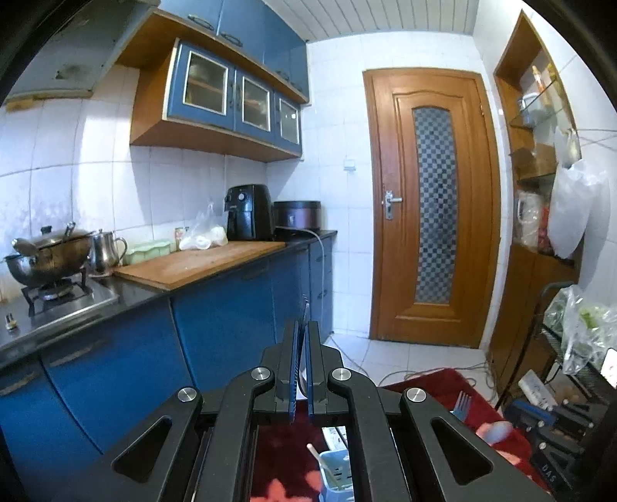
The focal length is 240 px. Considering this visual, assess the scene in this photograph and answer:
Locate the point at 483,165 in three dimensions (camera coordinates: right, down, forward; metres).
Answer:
(1.117, -0.616, 1.075)

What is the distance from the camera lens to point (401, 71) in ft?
3.618

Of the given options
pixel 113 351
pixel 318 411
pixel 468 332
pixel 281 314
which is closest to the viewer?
pixel 318 411

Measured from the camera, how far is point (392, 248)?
4.748 feet

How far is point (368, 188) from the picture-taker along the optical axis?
57.25 inches

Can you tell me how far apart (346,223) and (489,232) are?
0.976 meters

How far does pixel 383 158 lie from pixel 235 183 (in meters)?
0.954

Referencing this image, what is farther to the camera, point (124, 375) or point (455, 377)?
point (455, 377)

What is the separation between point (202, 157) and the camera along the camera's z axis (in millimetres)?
1148

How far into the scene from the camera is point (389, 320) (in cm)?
156.0

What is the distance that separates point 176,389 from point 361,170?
1.515m

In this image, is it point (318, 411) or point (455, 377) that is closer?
point (318, 411)

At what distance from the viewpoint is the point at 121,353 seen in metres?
0.394

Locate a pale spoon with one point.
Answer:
[497, 430]

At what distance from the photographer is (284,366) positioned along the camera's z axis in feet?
0.274

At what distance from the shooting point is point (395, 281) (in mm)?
1486

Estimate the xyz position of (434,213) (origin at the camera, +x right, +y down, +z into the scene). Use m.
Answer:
(0.808, -0.313, 1.302)

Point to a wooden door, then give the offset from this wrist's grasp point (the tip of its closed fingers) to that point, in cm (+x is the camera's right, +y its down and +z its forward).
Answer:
[431, 208], offset (79.2, -37.8, 116.8)

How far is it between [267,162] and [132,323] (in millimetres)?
1562
